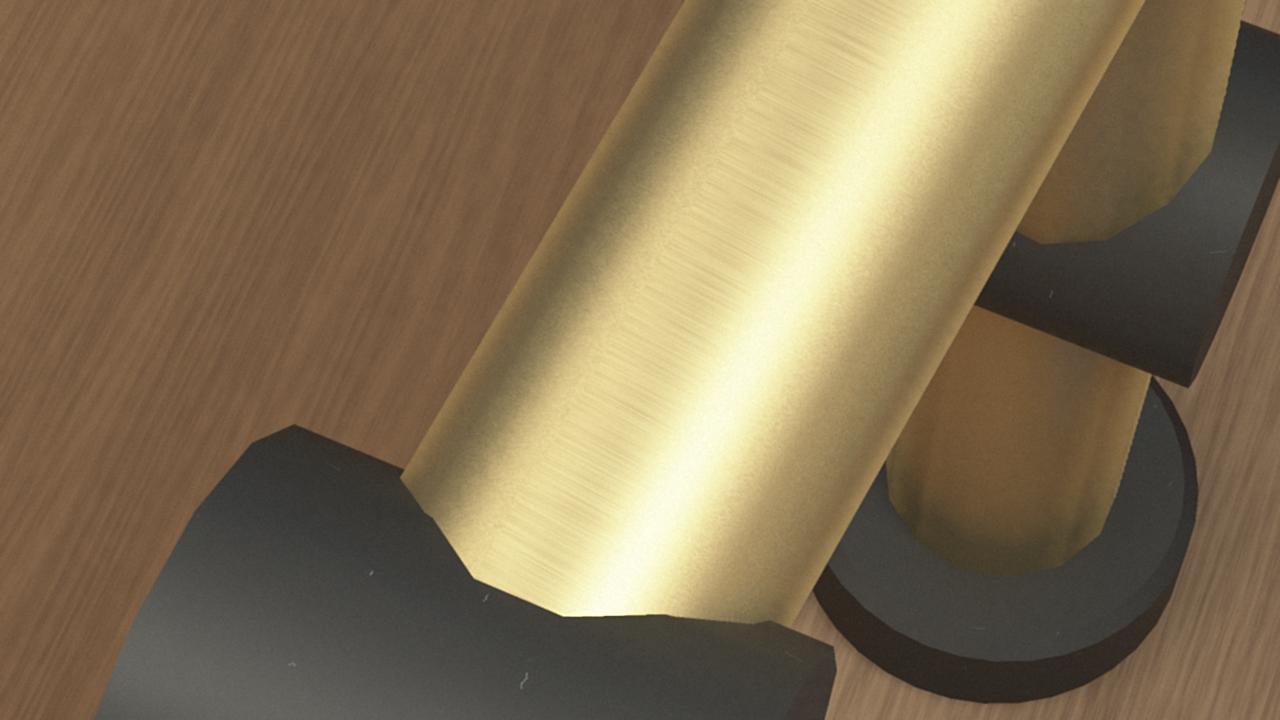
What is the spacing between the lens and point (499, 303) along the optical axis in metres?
1.95

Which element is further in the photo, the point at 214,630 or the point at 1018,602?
the point at 1018,602

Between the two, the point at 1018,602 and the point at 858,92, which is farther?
the point at 1018,602

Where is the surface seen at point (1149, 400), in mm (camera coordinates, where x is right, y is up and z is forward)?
(126, -10, 886)

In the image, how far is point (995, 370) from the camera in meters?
0.77

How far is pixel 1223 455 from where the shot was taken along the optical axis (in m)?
0.92

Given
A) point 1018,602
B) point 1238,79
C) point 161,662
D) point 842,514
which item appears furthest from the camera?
point 1018,602

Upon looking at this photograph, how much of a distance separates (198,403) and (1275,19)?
1036 millimetres

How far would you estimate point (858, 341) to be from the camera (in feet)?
1.57

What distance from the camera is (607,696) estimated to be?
45.2 centimetres

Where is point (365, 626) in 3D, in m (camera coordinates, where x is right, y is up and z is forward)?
(-0.035, -0.034, 0.456)

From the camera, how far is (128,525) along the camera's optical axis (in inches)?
74.37

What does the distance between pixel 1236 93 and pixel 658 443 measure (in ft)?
0.89

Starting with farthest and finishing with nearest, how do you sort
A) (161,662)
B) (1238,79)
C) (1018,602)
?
(1018,602), (1238,79), (161,662)

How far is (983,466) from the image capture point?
81.3 cm

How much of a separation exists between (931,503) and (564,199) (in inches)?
45.27

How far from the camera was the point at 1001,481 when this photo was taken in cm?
81.8

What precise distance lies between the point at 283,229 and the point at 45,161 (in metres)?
0.14

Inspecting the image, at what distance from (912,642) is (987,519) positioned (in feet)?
0.14

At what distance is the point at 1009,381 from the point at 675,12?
1.28 meters

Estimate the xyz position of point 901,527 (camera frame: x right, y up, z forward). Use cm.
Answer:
(6.4, -4.1, 86.9)

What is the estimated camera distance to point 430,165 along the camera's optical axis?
6.538 ft
